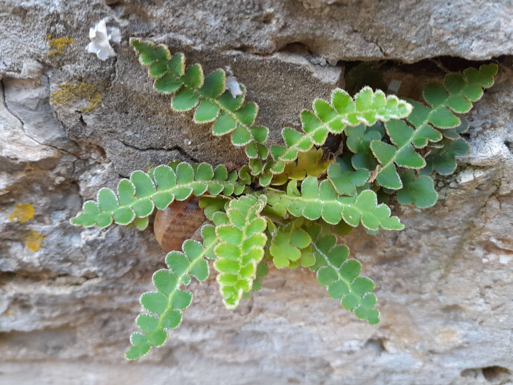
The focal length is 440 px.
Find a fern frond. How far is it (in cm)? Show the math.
Location: (157, 192)
Edges: (69, 220), (248, 168)
Span in the image = sqrt((248 - 69)^2 + (220 - 168)^2) = 186 px
Real span ≈ 5.8 cm
Depth = focal length * real span / span in the image = 440 * 5.8 / 186 = 13.7 cm
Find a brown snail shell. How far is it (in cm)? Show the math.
Location: (178, 224)
Edges: (158, 243), (199, 201)
Span in the image = sqrt((199 - 158)^2 + (243 - 201)^2) = 59 px
Real span ≈ 1.9 cm
Depth = focal length * real span / span in the image = 440 * 1.9 / 59 = 14.2 cm
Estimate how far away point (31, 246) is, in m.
0.167
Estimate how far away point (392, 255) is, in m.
0.168
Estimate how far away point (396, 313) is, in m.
0.184
